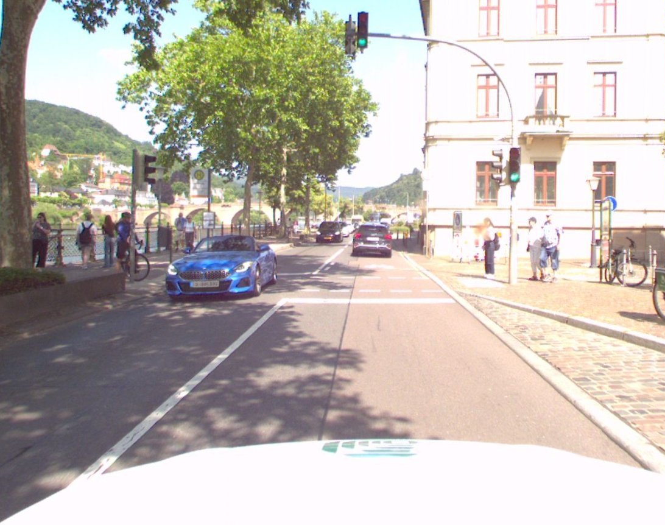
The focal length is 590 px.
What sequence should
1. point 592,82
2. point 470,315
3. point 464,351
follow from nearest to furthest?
point 464,351 → point 470,315 → point 592,82

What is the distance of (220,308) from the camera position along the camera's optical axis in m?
11.0

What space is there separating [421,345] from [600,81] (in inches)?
946

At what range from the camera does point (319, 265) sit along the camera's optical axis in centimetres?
2104

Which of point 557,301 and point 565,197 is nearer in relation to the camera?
point 557,301

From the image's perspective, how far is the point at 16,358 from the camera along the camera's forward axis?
292 inches

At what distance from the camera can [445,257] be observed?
27584 millimetres

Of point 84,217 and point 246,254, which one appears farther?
point 84,217

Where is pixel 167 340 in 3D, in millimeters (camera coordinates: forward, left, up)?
(8033, 2146, -1001)

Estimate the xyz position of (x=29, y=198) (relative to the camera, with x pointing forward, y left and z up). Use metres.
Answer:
(11.13, 5.54, 1.19)

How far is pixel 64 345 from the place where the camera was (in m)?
8.13

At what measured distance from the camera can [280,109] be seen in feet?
99.5

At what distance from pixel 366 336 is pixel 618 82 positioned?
24051 millimetres

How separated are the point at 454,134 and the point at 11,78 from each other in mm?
20956

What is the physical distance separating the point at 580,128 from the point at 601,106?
55.0 inches

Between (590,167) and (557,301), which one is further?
(590,167)

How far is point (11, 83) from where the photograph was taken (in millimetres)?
10478

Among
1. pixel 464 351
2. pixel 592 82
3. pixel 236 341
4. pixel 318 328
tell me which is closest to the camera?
pixel 464 351

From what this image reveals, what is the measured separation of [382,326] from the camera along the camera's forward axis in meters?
8.83

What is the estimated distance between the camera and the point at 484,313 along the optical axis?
376 inches

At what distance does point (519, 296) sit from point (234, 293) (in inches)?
223

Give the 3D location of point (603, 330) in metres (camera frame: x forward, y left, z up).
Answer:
(7.61, -3.55, -0.86)

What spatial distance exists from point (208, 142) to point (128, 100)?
4724 millimetres
